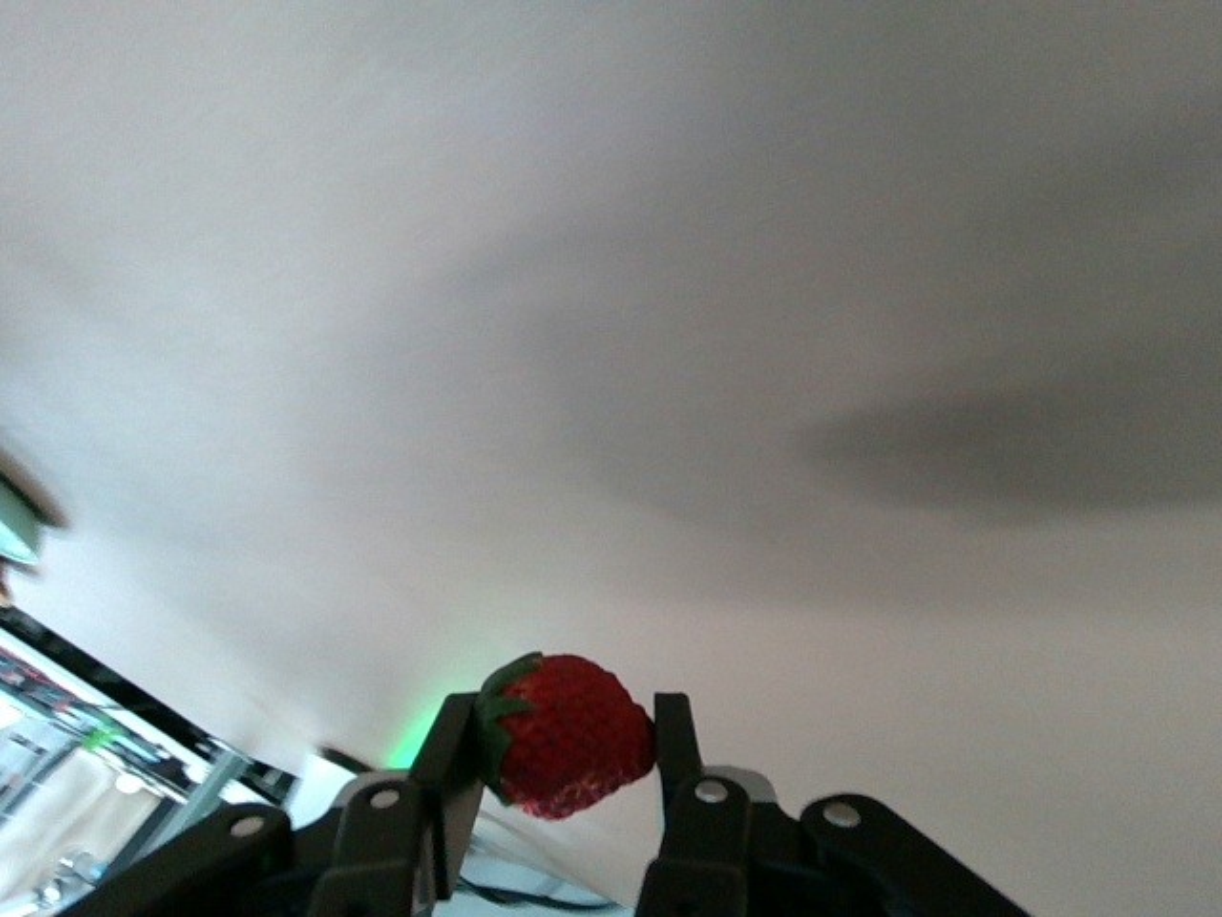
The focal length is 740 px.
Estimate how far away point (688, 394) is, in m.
0.19
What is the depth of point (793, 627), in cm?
25.2
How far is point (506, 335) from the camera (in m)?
0.21
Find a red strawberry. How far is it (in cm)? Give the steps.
Pixel: (566, 738)
Opposite edges: (481, 773), (628, 691)
Span in the image = √((628 − 481)² + (773 − 691)²) = 168 px
Physical span ≈ 3.3 cm
Distance from the camera = focal length × physical span ÷ span in the image = 740 × 3.3 ÷ 168 = 14.5 cm
